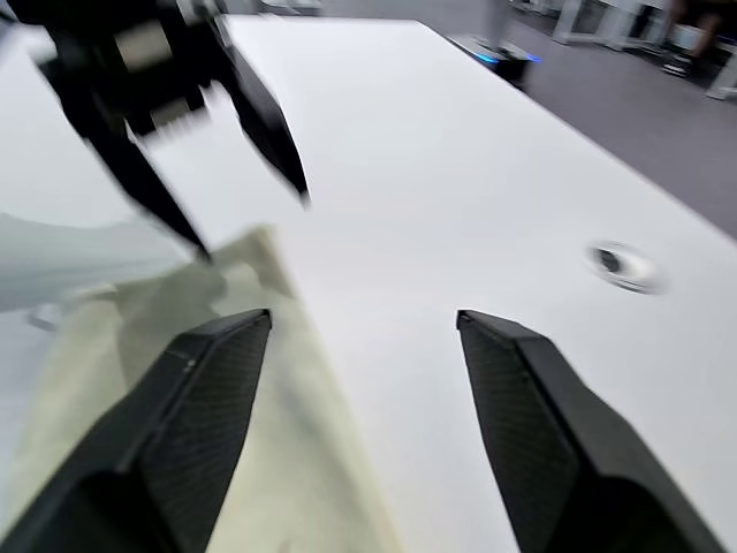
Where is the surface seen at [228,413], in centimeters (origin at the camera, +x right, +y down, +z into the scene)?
(-3.0, 2.5, 7.5)

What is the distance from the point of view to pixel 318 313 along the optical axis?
22.0cm

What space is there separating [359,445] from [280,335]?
7.7 centimetres

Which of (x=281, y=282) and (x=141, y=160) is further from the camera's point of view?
(x=281, y=282)

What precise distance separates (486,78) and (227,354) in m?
0.609

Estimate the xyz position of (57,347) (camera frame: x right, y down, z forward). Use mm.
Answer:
(-167, 27, 187)

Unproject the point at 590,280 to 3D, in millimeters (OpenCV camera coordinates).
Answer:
(172, -12, 272)

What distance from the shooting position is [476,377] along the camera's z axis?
0.091 metres

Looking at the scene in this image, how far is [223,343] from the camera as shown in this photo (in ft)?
0.241

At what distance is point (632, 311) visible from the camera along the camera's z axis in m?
0.256

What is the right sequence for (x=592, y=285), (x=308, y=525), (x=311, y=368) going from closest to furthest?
(x=308, y=525) → (x=311, y=368) → (x=592, y=285)

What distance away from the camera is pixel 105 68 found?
0.472ft

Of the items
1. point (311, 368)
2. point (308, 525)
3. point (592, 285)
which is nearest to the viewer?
point (308, 525)

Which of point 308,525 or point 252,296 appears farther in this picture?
point 252,296

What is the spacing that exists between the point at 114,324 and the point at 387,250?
17.9cm

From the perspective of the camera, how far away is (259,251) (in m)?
0.245

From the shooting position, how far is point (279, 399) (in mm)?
185

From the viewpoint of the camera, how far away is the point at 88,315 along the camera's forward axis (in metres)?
0.198

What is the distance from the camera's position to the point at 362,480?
0.164 meters

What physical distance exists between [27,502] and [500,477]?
18.8 centimetres

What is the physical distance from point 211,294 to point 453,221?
0.198 m

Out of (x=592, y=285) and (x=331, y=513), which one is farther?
(x=592, y=285)
